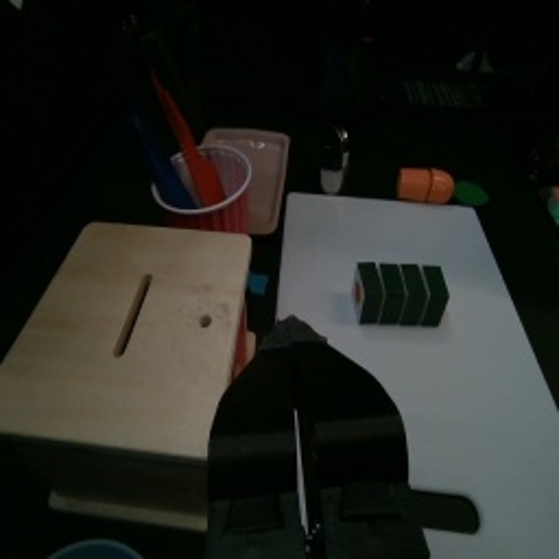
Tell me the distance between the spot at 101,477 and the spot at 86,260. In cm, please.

10.6 cm

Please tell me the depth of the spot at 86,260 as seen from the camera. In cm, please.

22.8 cm

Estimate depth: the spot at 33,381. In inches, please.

7.0 in

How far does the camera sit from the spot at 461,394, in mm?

274 mm

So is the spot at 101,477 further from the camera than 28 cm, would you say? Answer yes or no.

No

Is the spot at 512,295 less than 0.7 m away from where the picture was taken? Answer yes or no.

Yes

